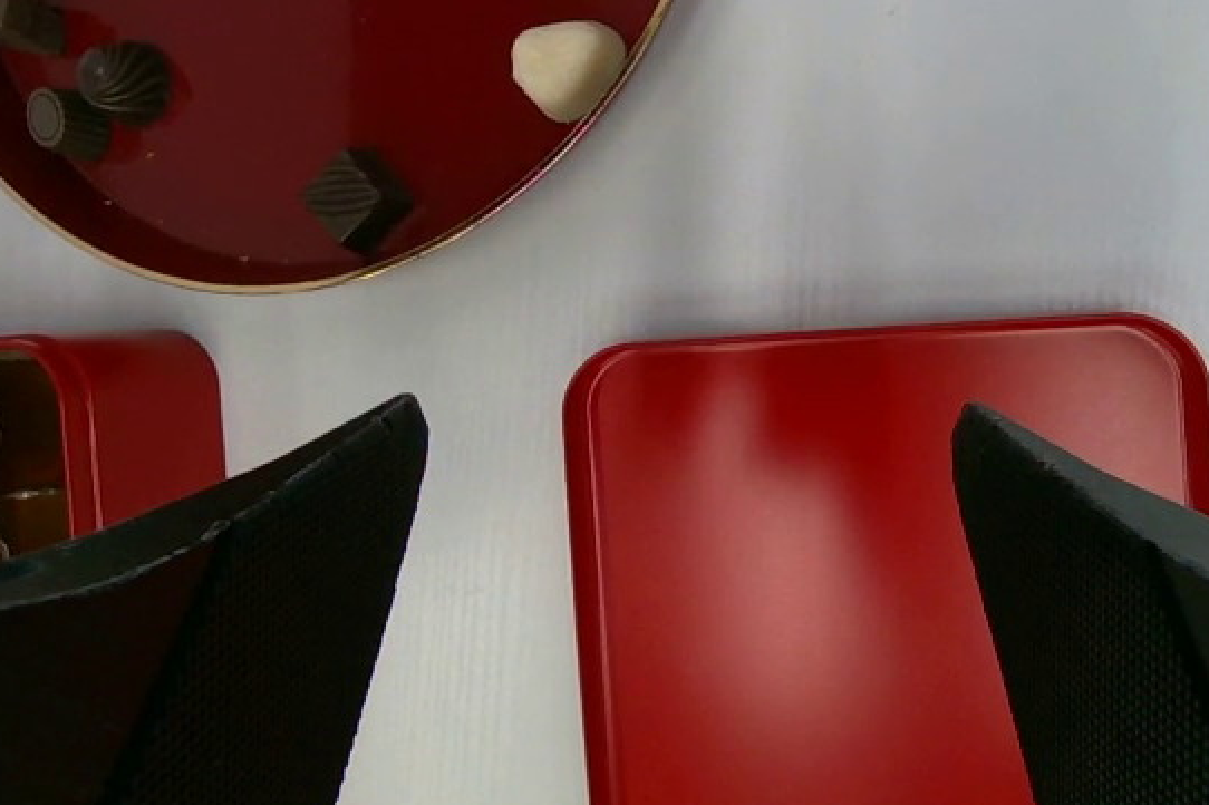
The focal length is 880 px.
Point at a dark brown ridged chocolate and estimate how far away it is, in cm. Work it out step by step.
Position in the image: (126, 76)
Edges: (123, 43), (123, 121)
Apparent span = 121 - 43 = 78 px
Actual span: about 2.6 cm
Depth = focal length * actual span / apparent span = 880 * 2.6 / 78 = 29.3 cm
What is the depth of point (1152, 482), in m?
0.245
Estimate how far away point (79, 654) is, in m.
0.068
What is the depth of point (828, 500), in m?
0.263
